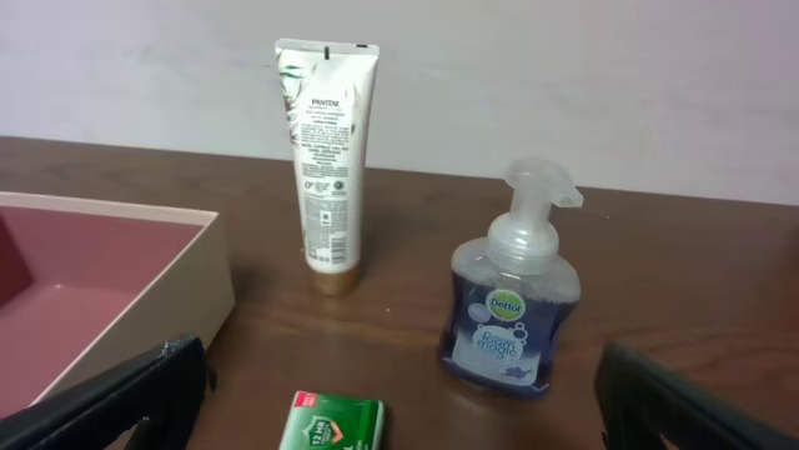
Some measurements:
Imagine looking back at the camera from the far side of the scene. Would the bottle at (517, 283) be on your right or left compared to the green soap pack?
left
If someone named the wrong side of the tube for the bottle at (517, 283) from the camera's view, which side would a correction say: left or right?
right
Scanning the photo from top to bottom, which of the bottle at (517, 283) or the green soap pack would you reach last?
the green soap pack
In pixel coordinates with the origin at the top-left and y increasing downward, which has the larger y value: the green soap pack or the tube?
the green soap pack
